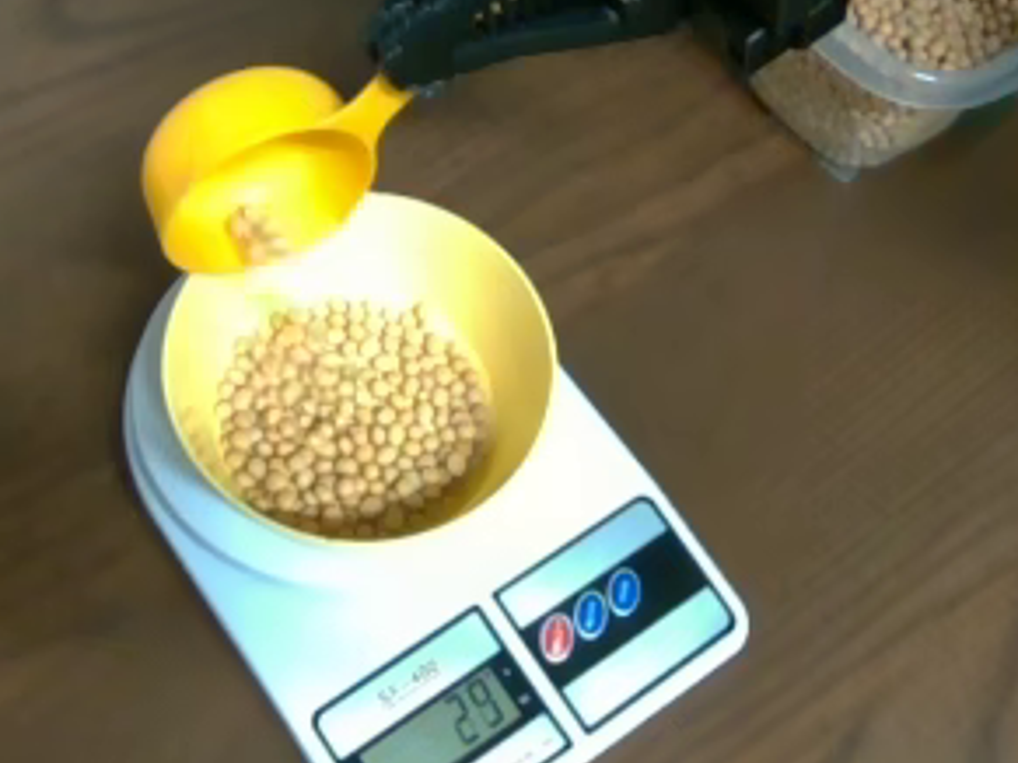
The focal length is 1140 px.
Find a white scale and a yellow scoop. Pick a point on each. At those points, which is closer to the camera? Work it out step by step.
White scale: pixel (470, 656), depth: about 37.6 cm
Yellow scoop: pixel (260, 166), depth: about 29.9 cm
Compare the depths: 29.9 < 37.6
Closer: yellow scoop
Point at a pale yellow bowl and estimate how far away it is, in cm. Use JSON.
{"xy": [407, 253], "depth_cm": 37.7}
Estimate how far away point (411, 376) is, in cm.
38.8
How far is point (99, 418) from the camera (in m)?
0.425
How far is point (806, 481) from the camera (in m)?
0.428
